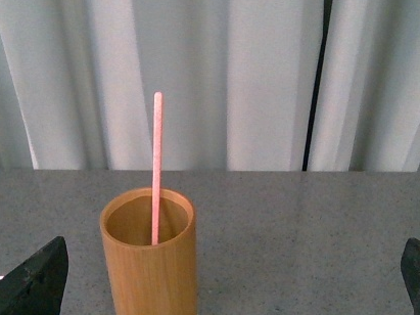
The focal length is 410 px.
how far to strafe and how far to raise or lower to aim at the holder at pixel column 149, row 280
(A) right by 4 cm, down by 18 cm
(B) right by 4 cm, up by 18 cm
(C) left by 4 cm, down by 18 cm
(D) left by 4 cm, up by 18 cm
(C) left by 4 cm, down by 18 cm

Give the along-axis distance from the fingertip plane to the holder at pixel column 149, row 280.
(A) 36 cm
(B) 24 cm
(C) 16 cm
(C) 16 cm

